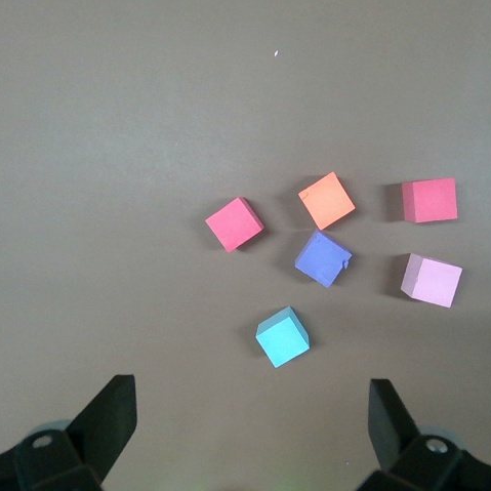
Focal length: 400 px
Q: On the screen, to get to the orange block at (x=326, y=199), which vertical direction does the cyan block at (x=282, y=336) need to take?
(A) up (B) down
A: A
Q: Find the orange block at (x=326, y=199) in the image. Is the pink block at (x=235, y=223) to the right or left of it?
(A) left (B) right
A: A
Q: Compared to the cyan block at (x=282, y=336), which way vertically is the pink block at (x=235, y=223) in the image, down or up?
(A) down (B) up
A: B
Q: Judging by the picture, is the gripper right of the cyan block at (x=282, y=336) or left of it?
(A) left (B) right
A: A
